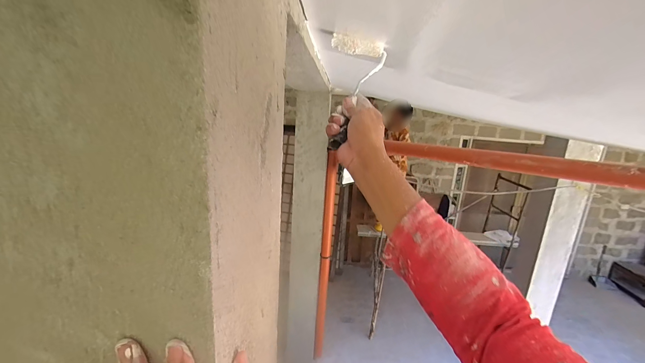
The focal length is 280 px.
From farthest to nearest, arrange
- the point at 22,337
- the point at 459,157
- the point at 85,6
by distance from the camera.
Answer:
the point at 459,157, the point at 22,337, the point at 85,6

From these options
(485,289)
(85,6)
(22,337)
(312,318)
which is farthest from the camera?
(312,318)

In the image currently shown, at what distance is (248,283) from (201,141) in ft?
0.590

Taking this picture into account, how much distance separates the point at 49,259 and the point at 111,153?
0.323 ft

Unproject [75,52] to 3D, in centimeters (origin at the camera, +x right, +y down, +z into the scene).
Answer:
(-14.7, -7.7, 16.5)

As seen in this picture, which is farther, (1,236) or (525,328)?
(525,328)

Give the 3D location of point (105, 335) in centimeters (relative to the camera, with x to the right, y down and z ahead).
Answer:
(-16.9, 12.0, 21.8)

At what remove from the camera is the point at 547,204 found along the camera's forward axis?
2.017 meters

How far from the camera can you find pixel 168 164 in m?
0.179

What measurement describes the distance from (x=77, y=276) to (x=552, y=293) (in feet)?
9.027

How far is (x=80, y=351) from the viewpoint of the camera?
223 mm

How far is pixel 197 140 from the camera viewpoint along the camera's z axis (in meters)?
0.174

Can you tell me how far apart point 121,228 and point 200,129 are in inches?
3.63

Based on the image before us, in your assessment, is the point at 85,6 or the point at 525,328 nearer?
the point at 85,6

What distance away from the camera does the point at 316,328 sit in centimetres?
227.1

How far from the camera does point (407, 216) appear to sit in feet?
1.173

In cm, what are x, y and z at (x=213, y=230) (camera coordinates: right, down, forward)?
(-7.6, 3.4, 19.4)

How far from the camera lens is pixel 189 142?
0.574 ft

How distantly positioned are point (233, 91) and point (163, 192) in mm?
89

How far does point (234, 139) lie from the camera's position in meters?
0.222

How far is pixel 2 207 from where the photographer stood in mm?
194

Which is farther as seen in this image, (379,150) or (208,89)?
(379,150)

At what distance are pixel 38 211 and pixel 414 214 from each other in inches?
13.96
